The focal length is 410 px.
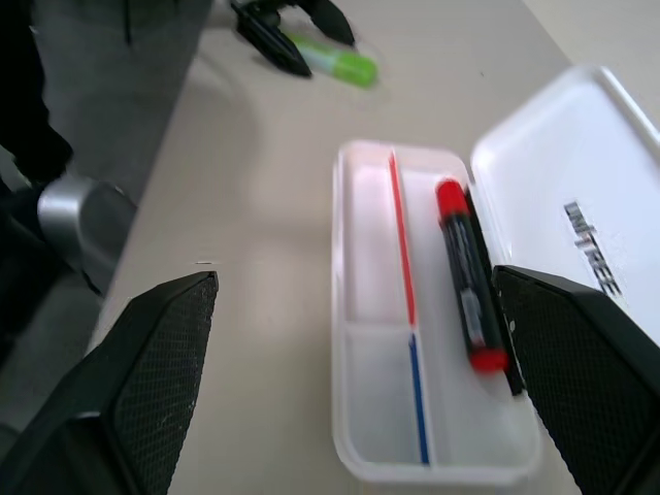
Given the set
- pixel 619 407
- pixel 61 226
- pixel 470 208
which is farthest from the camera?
pixel 61 226

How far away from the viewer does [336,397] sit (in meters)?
0.195

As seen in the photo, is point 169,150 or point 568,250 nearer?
point 568,250

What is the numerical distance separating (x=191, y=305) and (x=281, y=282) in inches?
5.96

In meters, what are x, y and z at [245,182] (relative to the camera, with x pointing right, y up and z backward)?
(-0.054, 0.045, -0.279)

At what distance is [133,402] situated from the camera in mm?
59

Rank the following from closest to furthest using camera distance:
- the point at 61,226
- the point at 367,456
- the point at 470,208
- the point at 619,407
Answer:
the point at 619,407, the point at 367,456, the point at 470,208, the point at 61,226

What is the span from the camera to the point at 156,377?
0.065 m

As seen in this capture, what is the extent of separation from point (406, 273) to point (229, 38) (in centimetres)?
30.1

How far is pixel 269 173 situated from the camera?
28.7 centimetres

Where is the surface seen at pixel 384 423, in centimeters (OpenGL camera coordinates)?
(2.8, -8.2, -19.0)

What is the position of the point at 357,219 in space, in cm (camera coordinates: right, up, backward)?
(2.2, 1.9, -27.2)

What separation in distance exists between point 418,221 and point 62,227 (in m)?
0.302

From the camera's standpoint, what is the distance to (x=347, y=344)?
214mm

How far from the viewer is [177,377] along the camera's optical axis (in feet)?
0.244

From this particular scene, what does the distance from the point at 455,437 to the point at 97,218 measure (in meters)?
0.349

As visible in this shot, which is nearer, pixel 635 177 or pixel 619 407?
pixel 619 407

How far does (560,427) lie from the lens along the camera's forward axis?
0.074 meters

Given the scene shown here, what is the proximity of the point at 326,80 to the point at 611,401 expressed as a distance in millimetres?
352

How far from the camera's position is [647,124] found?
0.190m

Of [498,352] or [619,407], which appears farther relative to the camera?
[498,352]

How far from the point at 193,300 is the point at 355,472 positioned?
129 mm

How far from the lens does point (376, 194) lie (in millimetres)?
285
